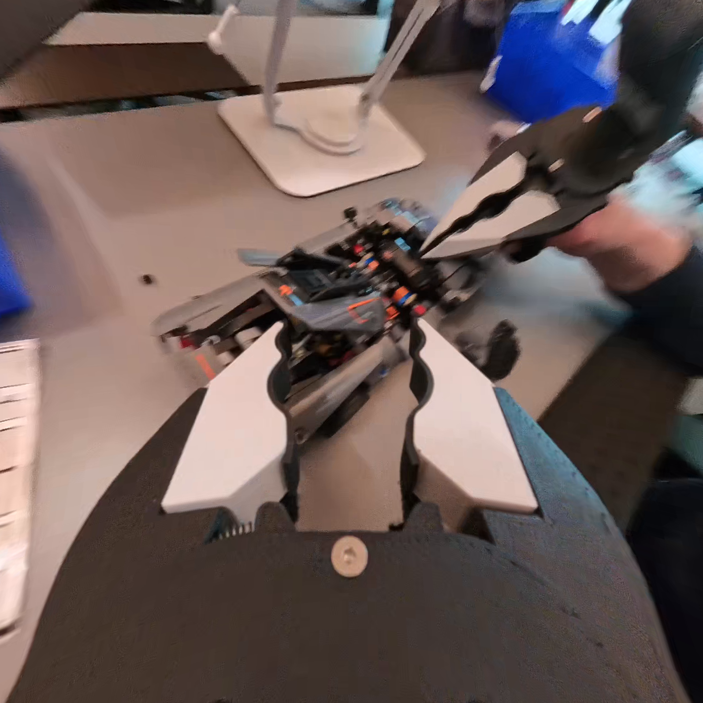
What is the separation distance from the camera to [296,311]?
0.149 metres

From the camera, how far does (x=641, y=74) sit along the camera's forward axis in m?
0.166

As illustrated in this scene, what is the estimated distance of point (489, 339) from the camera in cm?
29.1

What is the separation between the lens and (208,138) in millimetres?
320

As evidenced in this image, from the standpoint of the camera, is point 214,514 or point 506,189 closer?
point 214,514

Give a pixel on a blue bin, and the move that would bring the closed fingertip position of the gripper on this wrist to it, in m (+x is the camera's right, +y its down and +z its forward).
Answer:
(547, 60), offset (0.308, -0.440, 0.311)

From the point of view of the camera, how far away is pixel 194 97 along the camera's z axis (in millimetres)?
352

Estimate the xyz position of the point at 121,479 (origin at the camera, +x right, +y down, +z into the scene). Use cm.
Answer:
(-5.1, 2.8, 6.5)

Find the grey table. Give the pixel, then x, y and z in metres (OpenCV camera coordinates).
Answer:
[114,235], at (-0.198, -0.096, 0.246)

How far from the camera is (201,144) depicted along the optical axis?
1.031 ft

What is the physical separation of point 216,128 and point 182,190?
107mm

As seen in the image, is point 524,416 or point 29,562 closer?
point 524,416

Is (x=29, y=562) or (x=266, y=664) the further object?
(x=29, y=562)

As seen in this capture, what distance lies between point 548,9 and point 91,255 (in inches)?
32.05

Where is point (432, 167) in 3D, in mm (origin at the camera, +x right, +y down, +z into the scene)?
(113, -256, 409)

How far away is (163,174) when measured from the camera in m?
0.284

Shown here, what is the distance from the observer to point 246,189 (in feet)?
1.001

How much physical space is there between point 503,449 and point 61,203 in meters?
0.359

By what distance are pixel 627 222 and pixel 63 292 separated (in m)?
0.462

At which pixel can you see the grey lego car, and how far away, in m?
[334,304], 0.160 m
